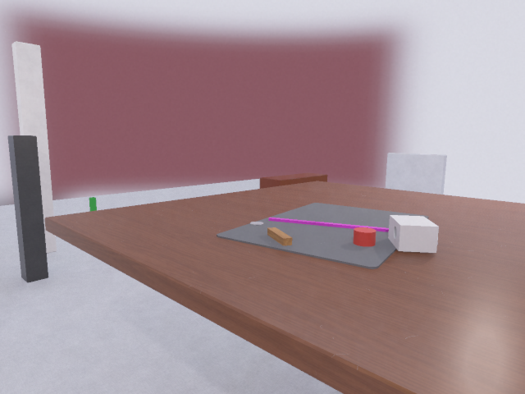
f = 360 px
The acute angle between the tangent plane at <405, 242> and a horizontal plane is 90 deg.
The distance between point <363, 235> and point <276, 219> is 19.3 centimetres.
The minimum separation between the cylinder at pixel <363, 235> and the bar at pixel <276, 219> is 6.9 centimetres.
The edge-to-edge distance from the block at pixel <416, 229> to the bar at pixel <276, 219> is 2.7 centimetres.
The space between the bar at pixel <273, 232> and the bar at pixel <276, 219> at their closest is 8.6 centimetres.
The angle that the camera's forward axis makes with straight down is 81 deg.
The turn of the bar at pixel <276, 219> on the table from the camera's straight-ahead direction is 70 deg.
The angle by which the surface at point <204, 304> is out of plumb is 0 deg.
